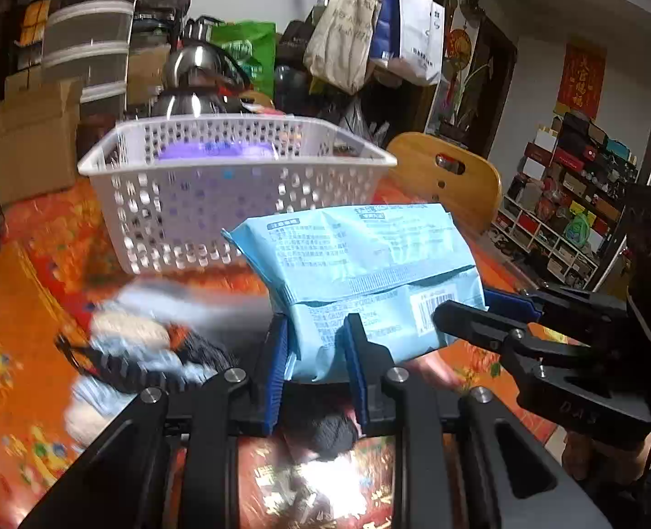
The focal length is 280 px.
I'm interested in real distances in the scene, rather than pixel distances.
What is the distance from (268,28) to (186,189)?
1.107m

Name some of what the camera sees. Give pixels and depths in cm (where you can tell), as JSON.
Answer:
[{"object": "white basket", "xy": [232, 197], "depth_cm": 21.3}, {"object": "blue wipes pack", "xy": [359, 270], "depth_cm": 13.3}, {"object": "table", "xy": [18, 325]}]

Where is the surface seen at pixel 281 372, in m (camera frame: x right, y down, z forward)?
(-0.015, 0.039, 0.094)

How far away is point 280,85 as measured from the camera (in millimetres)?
1033

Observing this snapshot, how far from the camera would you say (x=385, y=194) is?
1.716 feet

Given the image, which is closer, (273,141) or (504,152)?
(273,141)

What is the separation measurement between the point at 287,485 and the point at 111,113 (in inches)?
27.98

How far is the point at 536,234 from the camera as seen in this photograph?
2.091 m

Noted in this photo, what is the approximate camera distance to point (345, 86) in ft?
2.598

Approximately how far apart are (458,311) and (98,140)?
567mm

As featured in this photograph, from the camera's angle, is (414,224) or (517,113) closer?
(414,224)

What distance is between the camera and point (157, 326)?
0.147 meters

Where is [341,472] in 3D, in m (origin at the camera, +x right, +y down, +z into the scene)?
(0.012, 0.137, 0.147)

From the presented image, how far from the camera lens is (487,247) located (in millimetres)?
440

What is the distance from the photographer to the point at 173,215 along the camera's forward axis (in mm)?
201

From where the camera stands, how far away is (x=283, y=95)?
106.3cm

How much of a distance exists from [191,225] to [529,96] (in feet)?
11.154

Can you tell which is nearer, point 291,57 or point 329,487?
point 329,487
